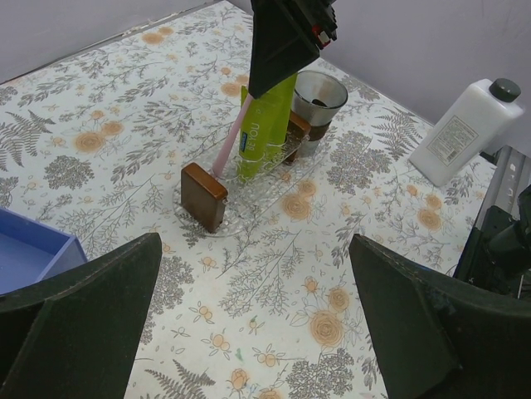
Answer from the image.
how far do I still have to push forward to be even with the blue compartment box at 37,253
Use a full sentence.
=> The axial distance from the jaws to the blue compartment box is 10.6 centimetres.
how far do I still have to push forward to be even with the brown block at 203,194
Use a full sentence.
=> The axial distance from the jaws to the brown block at 203,194 is 16.4 centimetres.
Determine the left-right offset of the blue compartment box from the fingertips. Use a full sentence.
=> The lateral offset of the blue compartment box from the gripper fingertips is 25.0 centimetres left.
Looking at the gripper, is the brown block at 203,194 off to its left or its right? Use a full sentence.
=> Relative to the end effector, the brown block at 203,194 falls on the left.
